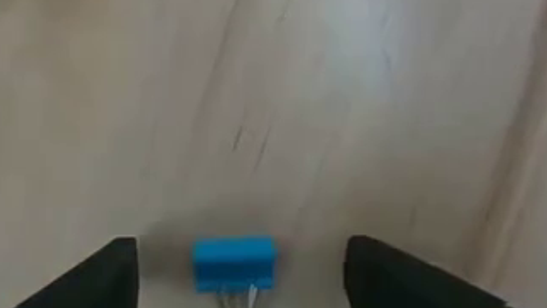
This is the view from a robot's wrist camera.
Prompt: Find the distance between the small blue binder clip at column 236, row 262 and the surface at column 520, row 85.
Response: Taking depth into account, the small blue binder clip at column 236, row 262 and the surface at column 520, row 85 are 2.3 in apart.

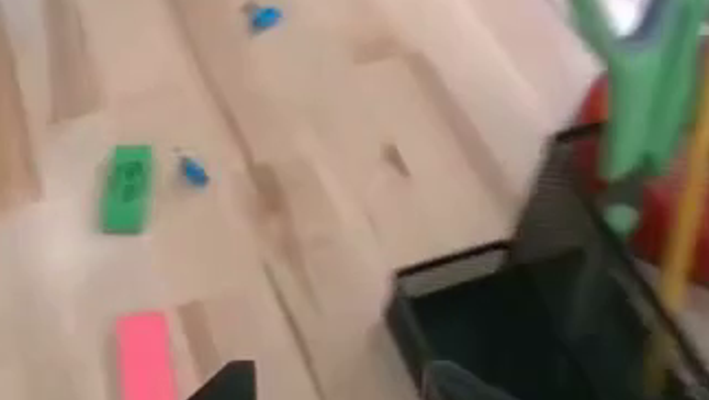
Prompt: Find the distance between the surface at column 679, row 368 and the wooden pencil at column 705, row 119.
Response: Taking depth into account, the surface at column 679, row 368 and the wooden pencil at column 705, row 119 are 3.2 in apart.

